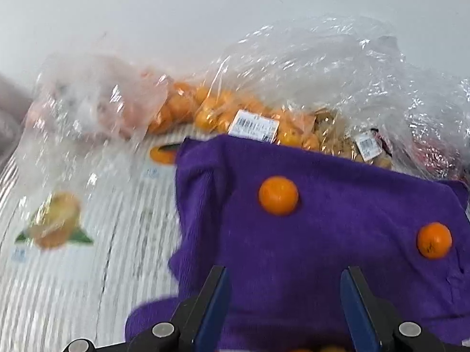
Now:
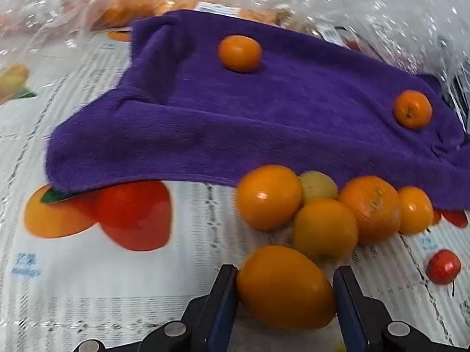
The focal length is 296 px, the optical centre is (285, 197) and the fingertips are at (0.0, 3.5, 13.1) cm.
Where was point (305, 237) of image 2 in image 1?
out of view
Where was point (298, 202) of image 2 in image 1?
out of view
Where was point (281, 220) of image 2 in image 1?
out of view
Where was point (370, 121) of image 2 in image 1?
[392, 258]
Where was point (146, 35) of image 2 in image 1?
[189, 184]
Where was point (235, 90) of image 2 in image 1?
[275, 243]
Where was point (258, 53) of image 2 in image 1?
[295, 198]
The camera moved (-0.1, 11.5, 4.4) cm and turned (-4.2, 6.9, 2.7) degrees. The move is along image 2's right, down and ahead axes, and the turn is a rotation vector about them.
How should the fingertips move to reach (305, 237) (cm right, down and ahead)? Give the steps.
Same point in image 1: out of view, so can't triangulate
Depth: about 14.0 cm
Right of the camera = (x - centre x) * depth / focal length = (305 - 285) * 14.0 / 296 = 0.9 cm
Down from the camera = (y - centre y) * depth / focal length = (237 - 197) * 14.0 / 296 = 1.9 cm
From the fingertips = (right, down, depth) - fingertips = (0.9, 1.9, 14.0) - (0.0, 3.5, 13.1) = (0.9, -1.6, 0.9) cm
Between the fingers? maybe
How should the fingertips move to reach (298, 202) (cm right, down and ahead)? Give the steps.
Same point in image 1: out of view, so can't triangulate
Depth: about 15.0 cm
Right of the camera = (x - centre x) * depth / focal length = (298 - 285) * 15.0 / 296 = 0.7 cm
Down from the camera = (y - centre y) * depth / focal length = (202 - 197) * 15.0 / 296 = 0.3 cm
From the fingertips = (right, down, depth) - fingertips = (0.7, 0.3, 15.0) - (0.0, 3.5, 13.1) = (0.7, -3.2, 1.9) cm
Between the fingers? no
